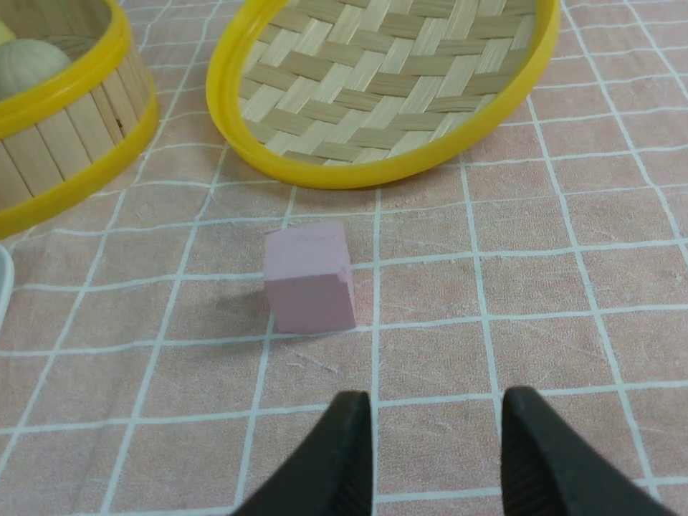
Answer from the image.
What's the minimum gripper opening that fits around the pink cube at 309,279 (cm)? 3.6 cm wide.
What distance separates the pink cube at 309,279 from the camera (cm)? I'd estimate 26.6 cm.
